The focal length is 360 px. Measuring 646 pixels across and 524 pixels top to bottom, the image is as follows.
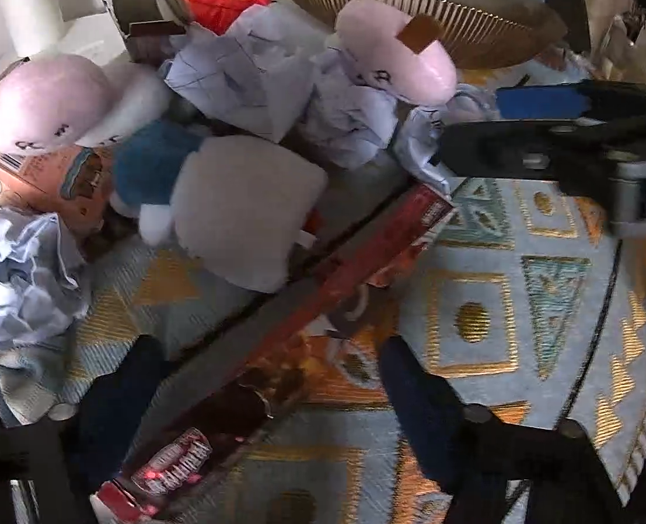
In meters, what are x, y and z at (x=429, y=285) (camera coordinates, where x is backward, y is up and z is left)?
(-0.142, -0.010, -0.044)

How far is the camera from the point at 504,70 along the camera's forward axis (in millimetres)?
260

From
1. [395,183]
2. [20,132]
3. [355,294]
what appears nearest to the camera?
[20,132]

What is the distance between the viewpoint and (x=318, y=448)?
0.106 meters

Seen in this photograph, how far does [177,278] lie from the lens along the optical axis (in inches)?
5.02

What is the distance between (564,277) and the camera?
156 millimetres

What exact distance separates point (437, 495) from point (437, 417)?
5.1cm

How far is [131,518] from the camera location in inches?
2.82

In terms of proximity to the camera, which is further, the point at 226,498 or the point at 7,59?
the point at 7,59

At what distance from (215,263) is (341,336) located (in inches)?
1.90

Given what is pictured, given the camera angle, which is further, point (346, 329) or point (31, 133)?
point (346, 329)

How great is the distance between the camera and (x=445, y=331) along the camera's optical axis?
5.23 inches

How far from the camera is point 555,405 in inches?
4.80

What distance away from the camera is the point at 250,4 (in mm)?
131

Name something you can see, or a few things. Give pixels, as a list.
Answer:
- long red box (302, 310)

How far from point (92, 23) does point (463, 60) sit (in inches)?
11.48

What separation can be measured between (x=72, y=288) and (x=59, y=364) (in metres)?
0.030

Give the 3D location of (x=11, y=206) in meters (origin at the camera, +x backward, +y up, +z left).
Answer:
(-0.097, 0.020, 0.117)
